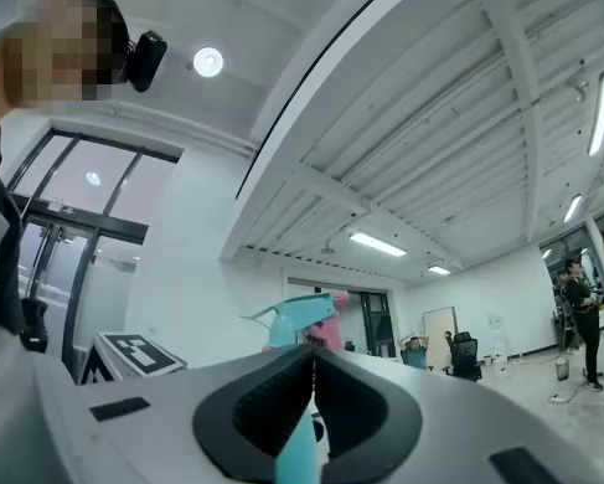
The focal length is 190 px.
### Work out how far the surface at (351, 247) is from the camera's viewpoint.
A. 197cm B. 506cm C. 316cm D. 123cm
C.

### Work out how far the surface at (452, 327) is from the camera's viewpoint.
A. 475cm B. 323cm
B.

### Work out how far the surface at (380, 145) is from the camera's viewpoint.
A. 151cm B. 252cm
A.

